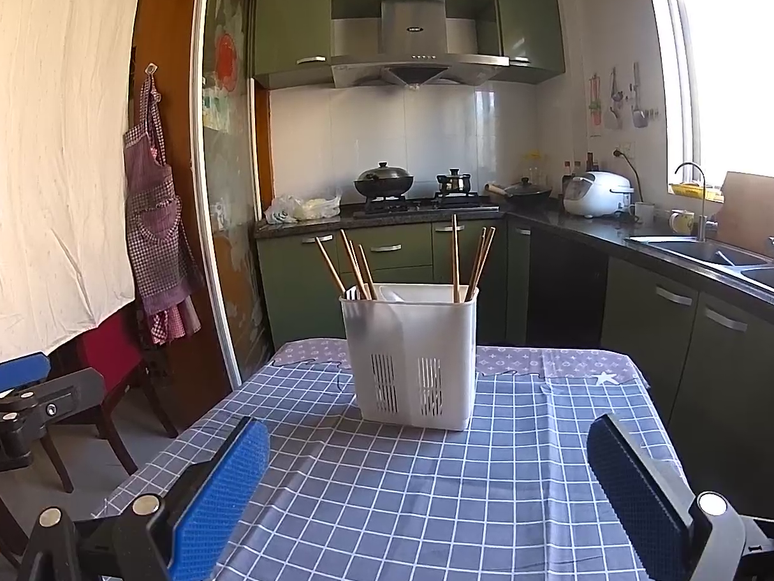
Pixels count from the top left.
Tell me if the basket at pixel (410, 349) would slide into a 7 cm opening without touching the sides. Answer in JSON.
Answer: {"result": false}
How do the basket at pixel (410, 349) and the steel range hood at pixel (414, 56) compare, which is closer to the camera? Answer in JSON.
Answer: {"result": "basket"}
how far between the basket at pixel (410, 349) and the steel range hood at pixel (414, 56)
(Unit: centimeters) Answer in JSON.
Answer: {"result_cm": 187.8}
